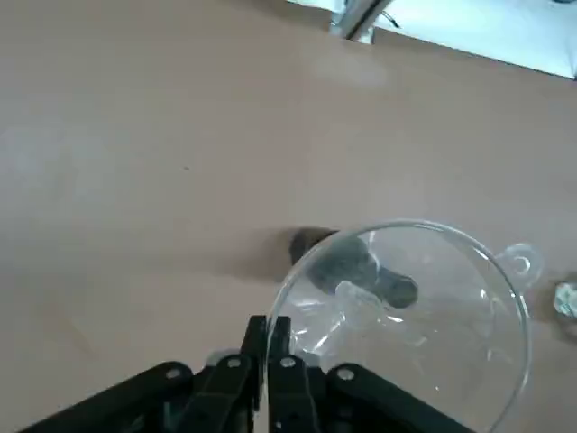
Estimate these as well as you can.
Pixel x=44, y=15 lies at roughly 50.1 centimetres from the camera.
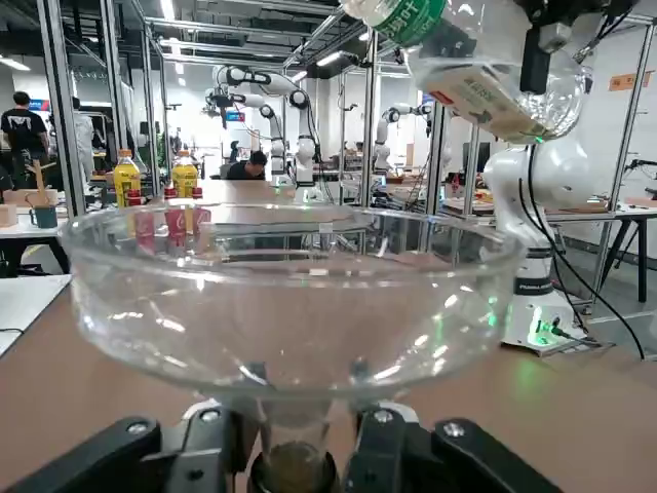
Pixel x=149, y=424 lies at roughly 10.5 centimetres from the camera.
